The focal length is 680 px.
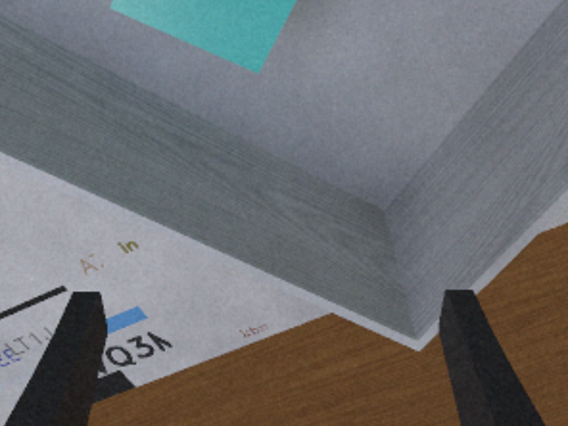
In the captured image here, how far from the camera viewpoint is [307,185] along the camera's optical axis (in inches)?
12.29

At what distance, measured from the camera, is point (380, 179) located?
1.070 ft

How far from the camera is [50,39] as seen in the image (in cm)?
28.0

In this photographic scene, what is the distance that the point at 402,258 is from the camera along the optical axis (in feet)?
0.995

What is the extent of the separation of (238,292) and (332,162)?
0.097 meters

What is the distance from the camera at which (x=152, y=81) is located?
0.293 metres

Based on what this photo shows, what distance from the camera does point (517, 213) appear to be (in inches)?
9.67

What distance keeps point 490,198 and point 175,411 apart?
1435mm

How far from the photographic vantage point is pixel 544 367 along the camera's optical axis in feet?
5.000

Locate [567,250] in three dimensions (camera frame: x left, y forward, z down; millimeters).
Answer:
(-546, 1329, 70)

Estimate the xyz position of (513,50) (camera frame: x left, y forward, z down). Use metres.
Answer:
(-0.099, 0.288, -0.070)

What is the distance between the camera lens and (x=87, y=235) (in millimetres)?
346
